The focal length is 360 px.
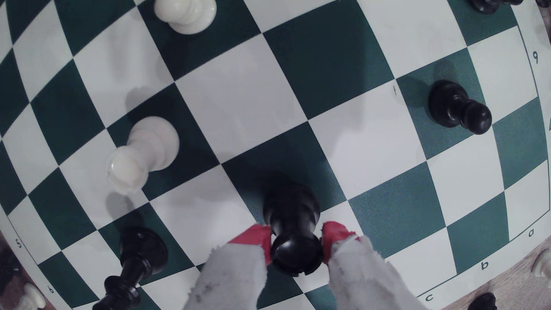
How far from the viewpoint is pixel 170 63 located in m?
0.12

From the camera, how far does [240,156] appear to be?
0.444ft

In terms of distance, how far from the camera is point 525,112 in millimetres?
131

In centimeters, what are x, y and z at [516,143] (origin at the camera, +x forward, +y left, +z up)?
(13.6, -10.9, 0.9)

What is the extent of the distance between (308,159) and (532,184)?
0.12 metres

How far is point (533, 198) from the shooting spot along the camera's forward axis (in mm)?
148

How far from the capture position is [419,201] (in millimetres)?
144

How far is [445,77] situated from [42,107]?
17.8 centimetres

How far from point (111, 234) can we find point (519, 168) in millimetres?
203

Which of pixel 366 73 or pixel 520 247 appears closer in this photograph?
pixel 366 73

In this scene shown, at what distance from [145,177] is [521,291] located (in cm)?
23.8

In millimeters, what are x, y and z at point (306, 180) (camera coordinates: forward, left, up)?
(139, -6, -7)

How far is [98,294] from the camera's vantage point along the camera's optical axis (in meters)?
0.16

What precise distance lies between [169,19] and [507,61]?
0.14 meters

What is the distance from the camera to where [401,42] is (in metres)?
0.12

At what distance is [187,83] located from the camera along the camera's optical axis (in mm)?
125

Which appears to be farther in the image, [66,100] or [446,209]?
[446,209]

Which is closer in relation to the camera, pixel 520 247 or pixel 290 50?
pixel 290 50

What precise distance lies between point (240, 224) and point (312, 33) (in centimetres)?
8.2

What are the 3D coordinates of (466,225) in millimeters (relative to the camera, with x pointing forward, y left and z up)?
(150, -86, -31)

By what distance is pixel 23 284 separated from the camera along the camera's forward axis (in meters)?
0.17
